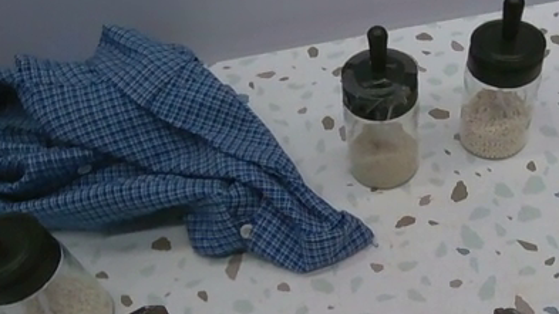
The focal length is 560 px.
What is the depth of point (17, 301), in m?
0.374
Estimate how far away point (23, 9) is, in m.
0.562
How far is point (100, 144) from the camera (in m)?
0.476
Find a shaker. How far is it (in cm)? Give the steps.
Location: (377, 76)
Endpoints: (345, 107), (417, 106)
Size in pixels = sqrt((417 - 345)^2 + (107 - 106)^2) = 72 px
Actual size: about 5.8 cm
Depth = focal length * actual size / size in pixels = 560 * 5.8 / 72 = 45.1 cm
